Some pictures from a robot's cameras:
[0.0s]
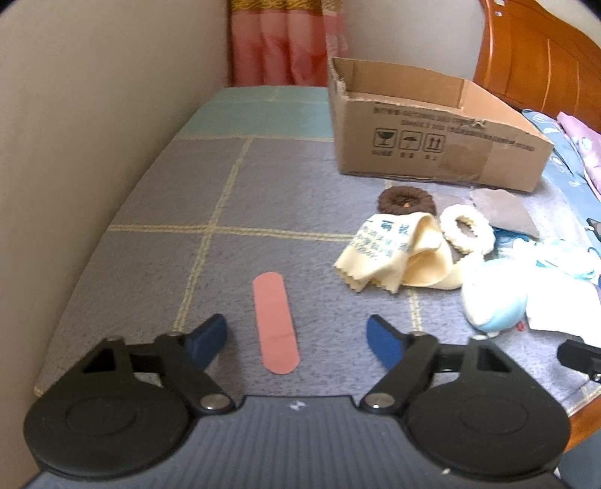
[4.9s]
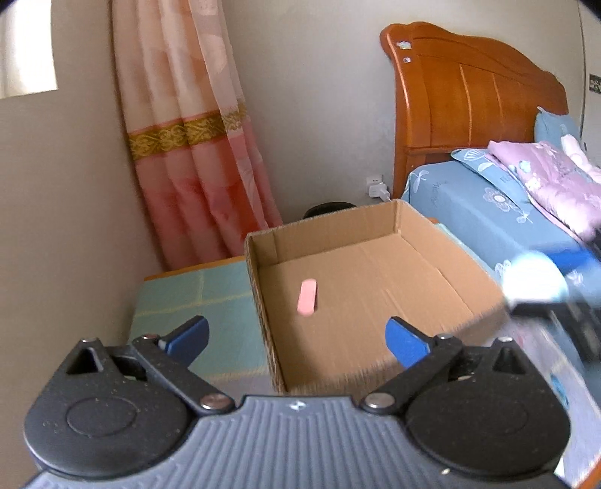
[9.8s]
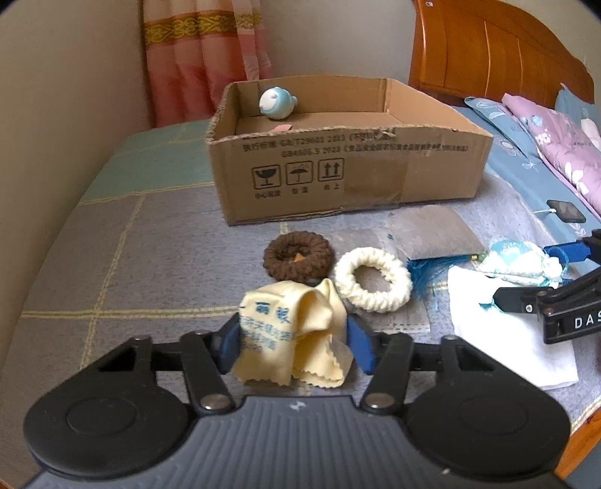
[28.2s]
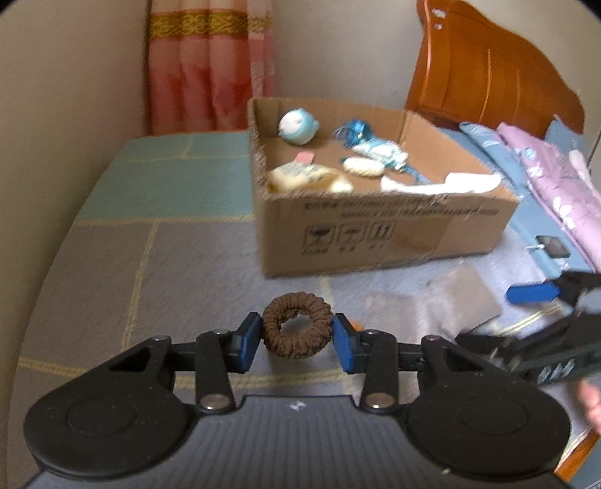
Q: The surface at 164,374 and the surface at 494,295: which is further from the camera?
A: surface at 494,295
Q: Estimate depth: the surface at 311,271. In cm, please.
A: 21.8
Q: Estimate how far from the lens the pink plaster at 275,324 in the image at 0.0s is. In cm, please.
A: 16.2
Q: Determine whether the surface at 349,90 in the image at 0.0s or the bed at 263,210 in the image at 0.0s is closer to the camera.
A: bed at 263,210 in the image at 0.0s
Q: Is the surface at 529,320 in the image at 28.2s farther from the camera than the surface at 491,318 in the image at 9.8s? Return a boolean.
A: true
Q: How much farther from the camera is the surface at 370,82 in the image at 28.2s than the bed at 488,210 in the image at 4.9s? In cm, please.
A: 25.3
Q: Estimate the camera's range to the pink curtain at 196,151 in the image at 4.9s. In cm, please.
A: 58.5
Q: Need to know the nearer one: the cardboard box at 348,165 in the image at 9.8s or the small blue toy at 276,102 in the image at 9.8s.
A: cardboard box
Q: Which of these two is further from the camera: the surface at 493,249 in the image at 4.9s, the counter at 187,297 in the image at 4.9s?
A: surface at 493,249 in the image at 4.9s
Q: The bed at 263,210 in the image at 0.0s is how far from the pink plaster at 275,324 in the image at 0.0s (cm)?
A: 10.0
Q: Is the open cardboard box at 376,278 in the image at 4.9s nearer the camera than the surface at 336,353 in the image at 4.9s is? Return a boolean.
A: false
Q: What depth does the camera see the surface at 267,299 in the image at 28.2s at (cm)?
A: 20.4
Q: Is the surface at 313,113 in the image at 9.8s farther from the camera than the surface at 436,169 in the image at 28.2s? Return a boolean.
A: true
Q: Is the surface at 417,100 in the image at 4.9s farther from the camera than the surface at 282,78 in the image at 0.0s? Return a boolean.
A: true
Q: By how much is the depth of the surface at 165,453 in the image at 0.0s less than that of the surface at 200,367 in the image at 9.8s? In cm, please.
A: 3.4
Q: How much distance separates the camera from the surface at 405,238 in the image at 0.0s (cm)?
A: 15.7
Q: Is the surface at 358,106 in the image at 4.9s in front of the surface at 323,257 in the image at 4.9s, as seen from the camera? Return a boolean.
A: false
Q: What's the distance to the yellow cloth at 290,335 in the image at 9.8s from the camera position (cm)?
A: 11.9
